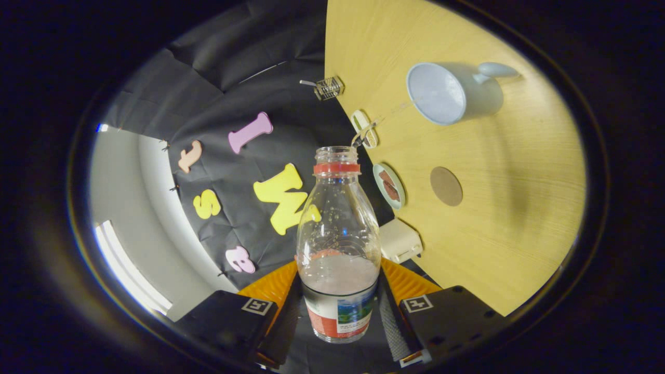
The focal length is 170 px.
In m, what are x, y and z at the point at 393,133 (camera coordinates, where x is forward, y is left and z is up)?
(0.434, -0.158, 0.195)

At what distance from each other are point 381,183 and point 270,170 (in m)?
0.553

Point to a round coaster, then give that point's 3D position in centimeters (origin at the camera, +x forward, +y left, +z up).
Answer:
[446, 185], at (31.6, -23.5, 2.0)

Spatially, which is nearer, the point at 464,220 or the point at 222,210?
the point at 464,220

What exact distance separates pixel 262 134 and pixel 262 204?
17.13 inches

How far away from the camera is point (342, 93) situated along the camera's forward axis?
1.972 feet

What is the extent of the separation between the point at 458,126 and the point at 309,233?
0.265m

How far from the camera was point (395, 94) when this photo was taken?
0.979 ft

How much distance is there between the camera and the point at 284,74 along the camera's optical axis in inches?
28.23

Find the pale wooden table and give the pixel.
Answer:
[499, 218]

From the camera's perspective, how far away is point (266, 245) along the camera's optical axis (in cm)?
91.9

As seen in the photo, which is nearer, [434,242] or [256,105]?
[434,242]

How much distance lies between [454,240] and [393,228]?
292 millimetres

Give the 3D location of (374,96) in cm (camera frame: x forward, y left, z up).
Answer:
(39.3, -10.3, 30.8)

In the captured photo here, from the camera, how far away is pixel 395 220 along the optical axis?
0.697 m

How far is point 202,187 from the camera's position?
0.878m

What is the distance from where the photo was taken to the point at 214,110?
2.497 ft

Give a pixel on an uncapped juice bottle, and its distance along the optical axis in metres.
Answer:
(338, 244), 0.094 metres

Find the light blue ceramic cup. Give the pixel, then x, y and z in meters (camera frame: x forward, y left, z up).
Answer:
[452, 93], at (0.090, -0.093, 0.093)

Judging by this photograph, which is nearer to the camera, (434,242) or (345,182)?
(345,182)

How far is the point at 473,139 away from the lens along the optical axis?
0.176 m
